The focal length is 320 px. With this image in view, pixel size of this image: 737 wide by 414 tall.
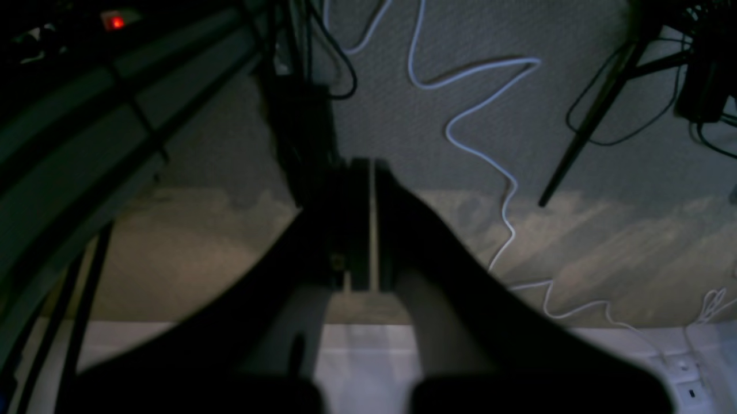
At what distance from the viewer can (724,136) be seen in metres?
0.650

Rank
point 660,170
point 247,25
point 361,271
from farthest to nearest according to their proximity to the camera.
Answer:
point 660,170, point 247,25, point 361,271

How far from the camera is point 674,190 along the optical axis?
0.742 m

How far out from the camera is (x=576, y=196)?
2.430 ft

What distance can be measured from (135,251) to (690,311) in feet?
5.992

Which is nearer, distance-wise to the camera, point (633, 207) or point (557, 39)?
point (557, 39)

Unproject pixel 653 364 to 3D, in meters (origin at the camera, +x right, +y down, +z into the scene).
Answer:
(1.028, 0.571, 1.125)

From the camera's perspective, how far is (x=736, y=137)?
25.74 inches

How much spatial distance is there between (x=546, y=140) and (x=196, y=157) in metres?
0.718

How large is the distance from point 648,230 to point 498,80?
0.646 metres

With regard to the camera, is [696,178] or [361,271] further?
[696,178]

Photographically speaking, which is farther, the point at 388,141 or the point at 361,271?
the point at 388,141

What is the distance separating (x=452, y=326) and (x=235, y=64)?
1.032 ft

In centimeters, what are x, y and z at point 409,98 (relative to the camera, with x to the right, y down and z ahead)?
(7.1, -19.7, 56.7)

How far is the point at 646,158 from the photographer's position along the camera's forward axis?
2.227ft

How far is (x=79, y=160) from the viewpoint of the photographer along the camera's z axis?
0.142 meters

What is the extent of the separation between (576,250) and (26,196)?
1.033 metres

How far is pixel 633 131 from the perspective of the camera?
0.635 m

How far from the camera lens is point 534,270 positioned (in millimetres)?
916

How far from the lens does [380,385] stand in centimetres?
101.3

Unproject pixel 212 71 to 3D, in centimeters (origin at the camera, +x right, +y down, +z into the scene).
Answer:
(-12.7, -11.0, 25.3)

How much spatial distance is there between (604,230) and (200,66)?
3.144 feet

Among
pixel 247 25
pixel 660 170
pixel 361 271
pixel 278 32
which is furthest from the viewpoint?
pixel 660 170
